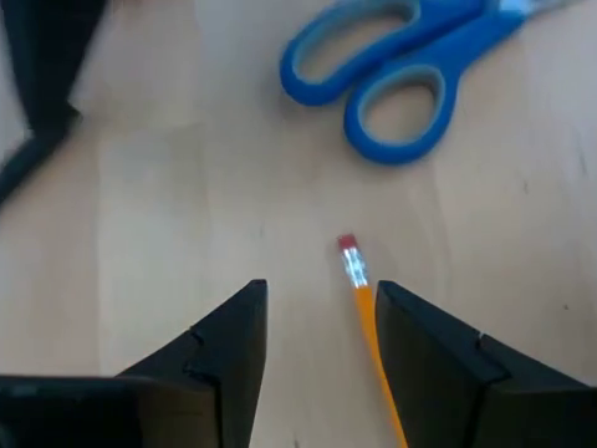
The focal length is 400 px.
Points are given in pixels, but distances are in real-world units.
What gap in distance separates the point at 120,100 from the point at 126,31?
0.121 feet

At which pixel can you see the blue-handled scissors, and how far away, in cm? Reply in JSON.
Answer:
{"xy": [419, 69], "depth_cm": 16.5}

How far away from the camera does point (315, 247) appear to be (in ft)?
0.523

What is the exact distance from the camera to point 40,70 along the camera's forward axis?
0.111 m

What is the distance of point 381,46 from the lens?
16.6 centimetres

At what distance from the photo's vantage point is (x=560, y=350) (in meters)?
0.145

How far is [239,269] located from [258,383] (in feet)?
0.245

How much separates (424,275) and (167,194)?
0.109 m

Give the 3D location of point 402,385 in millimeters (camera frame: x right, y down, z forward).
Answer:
(22, 35, 87)

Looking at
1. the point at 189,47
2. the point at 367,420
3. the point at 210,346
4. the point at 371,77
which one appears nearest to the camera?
the point at 210,346

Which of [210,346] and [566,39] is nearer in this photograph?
[210,346]

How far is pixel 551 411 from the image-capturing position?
1.84 inches

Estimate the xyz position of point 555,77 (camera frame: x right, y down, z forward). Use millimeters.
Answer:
(107, -61, 171)

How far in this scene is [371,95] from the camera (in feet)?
0.538

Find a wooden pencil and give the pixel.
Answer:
(367,316)

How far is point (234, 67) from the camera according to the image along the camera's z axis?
0.182m

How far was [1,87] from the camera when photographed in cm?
18.8

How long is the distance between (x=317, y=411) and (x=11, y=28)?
15.1 centimetres
